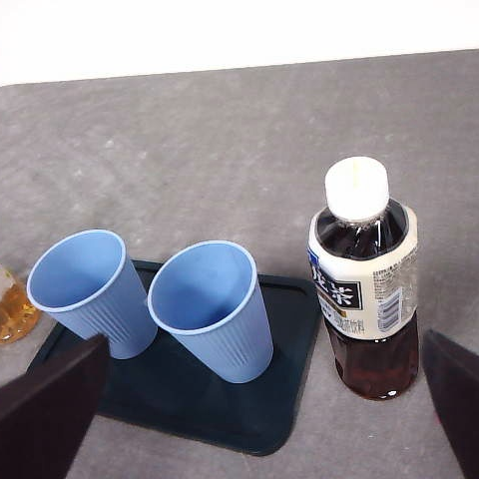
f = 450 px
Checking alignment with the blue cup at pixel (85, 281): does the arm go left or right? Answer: Left.
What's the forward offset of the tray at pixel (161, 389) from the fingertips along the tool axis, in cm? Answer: Approx. 21.8 cm.
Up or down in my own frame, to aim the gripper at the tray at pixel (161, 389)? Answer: Down.
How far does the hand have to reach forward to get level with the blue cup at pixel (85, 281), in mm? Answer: Approx. 267 mm.
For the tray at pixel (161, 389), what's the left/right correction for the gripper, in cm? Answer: 9.2 cm to the left.
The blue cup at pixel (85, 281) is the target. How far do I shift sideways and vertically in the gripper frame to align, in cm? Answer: 16.5 cm to the left / 11.5 cm down.
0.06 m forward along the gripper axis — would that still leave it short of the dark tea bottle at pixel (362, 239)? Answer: Yes.
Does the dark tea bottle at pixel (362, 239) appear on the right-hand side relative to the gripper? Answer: Yes.
